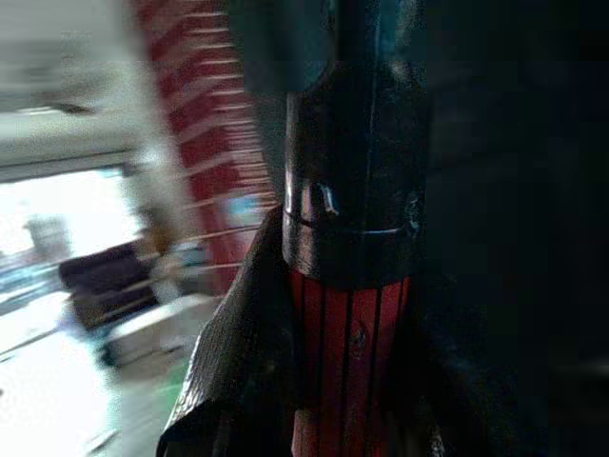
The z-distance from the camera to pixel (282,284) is 2.6 inches.
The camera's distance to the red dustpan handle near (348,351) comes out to 2.5 inches.
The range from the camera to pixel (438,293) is 2.5 inches.
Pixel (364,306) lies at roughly 2.4 inches from the camera.
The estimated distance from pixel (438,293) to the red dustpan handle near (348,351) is 0.7 inches.
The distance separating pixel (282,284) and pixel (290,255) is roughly 0.2 inches.
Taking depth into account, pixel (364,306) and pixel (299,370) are 0.6 inches apart.
